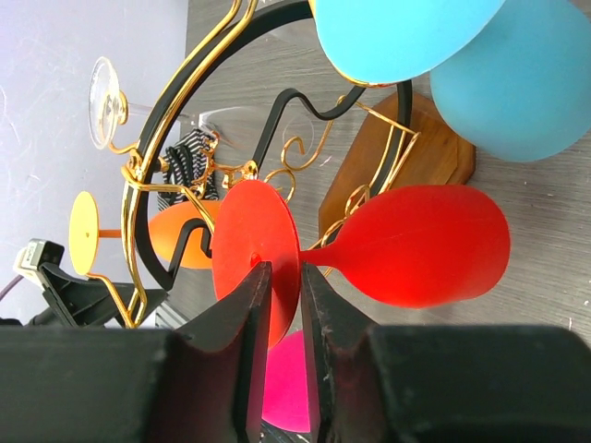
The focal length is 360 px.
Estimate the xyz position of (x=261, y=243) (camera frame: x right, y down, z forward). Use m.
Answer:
(-0.012, 0.008, 0.158)

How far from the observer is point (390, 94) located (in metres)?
0.41

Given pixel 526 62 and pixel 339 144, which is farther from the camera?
pixel 339 144

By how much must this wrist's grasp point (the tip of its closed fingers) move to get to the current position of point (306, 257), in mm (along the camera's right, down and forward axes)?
(10, -3, 25)

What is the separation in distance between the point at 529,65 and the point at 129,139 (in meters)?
0.77

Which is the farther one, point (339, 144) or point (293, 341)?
point (339, 144)

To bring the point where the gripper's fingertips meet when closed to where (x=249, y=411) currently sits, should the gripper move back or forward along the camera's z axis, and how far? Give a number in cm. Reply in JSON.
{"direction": "back", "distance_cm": 6.4}

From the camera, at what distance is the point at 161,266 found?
0.26 meters

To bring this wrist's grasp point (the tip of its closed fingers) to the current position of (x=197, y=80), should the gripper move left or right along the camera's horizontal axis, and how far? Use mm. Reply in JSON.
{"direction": "left", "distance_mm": 48}

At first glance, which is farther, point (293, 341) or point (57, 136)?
point (57, 136)

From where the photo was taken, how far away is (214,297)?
27.73 inches

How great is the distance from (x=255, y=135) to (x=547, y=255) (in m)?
0.43

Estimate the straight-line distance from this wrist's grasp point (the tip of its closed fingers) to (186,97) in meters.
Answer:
0.11

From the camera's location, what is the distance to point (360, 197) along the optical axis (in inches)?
16.07

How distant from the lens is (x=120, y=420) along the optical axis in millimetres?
30

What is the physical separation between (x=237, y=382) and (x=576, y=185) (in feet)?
1.09

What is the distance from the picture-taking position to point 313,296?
0.343 ft

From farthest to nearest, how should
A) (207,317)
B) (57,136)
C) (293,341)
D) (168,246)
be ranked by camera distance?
(57,136)
(168,246)
(293,341)
(207,317)

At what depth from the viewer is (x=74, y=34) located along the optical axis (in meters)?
0.66

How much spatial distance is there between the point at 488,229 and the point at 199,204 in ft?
0.58

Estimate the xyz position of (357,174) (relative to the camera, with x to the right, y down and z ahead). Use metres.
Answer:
(0.079, -0.059, 0.424)

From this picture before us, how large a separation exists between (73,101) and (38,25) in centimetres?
13.0

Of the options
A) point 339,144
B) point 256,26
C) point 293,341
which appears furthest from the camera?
point 339,144

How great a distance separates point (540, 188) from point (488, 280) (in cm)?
13.4

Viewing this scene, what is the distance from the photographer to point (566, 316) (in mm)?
299

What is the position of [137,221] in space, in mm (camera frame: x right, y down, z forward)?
(-95, -2, 225)

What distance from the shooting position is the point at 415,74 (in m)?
0.11
